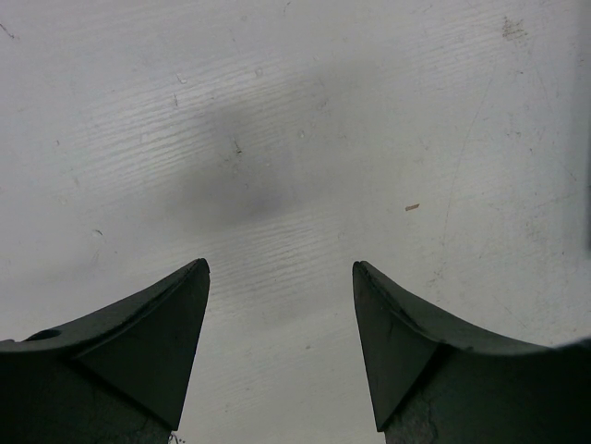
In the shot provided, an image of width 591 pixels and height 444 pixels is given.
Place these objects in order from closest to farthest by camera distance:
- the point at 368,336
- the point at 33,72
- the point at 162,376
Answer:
the point at 162,376 → the point at 368,336 → the point at 33,72

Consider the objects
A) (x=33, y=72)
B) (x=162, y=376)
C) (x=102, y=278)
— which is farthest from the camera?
(x=102, y=278)

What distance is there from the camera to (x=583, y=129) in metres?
0.256

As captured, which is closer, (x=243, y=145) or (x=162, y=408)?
(x=162, y=408)

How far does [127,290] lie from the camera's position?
0.230m

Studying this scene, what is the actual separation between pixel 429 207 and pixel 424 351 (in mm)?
198

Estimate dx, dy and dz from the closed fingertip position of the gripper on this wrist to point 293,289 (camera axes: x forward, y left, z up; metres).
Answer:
(0.099, -0.006, -0.027)

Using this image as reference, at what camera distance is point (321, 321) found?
0.259 meters

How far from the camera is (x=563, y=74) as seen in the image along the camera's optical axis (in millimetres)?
241

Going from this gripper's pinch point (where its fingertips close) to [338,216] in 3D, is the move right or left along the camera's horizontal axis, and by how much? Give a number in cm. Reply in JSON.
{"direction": "right", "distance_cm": 3.6}

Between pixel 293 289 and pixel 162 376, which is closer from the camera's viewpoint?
pixel 162 376

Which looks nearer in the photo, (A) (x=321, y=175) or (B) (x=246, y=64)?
(B) (x=246, y=64)

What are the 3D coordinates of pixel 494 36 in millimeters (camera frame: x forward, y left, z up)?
(227, -130, 120)

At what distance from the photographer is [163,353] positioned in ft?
0.326

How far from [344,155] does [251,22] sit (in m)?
0.094

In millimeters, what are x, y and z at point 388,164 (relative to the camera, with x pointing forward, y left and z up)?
(237, -64, 40)

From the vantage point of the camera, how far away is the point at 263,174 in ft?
0.743

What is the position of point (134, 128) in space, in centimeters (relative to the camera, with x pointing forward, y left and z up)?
(20.8, 9.0, 5.6)

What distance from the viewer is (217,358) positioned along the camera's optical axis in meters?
0.252

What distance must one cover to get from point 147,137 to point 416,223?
0.183 m

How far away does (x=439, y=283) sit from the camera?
0.267m

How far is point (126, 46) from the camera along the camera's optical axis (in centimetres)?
19.7

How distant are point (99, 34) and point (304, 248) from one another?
0.558 ft

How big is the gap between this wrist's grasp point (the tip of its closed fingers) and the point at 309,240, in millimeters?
95

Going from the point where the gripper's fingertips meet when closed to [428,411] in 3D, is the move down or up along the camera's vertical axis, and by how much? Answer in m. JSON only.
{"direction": "down", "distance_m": 0.018}

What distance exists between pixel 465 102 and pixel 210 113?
0.541 ft

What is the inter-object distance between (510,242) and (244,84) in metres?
0.222
